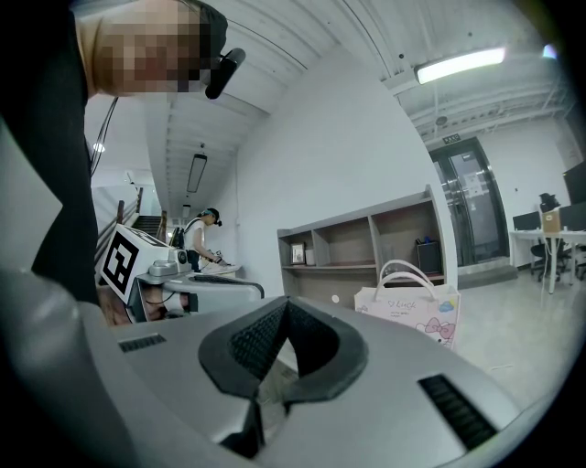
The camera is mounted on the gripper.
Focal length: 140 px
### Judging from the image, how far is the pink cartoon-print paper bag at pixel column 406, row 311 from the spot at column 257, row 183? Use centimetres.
approx. 154.4 centimetres

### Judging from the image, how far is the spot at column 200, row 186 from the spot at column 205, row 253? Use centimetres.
approx. 223.7 centimetres

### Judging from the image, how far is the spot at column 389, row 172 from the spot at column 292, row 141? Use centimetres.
approx. 82.8 centimetres

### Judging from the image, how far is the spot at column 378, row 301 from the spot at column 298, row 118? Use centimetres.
approx. 136.5 centimetres

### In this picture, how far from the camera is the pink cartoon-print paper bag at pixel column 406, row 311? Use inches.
approx. 12.8 inches

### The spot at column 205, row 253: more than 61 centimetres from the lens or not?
yes

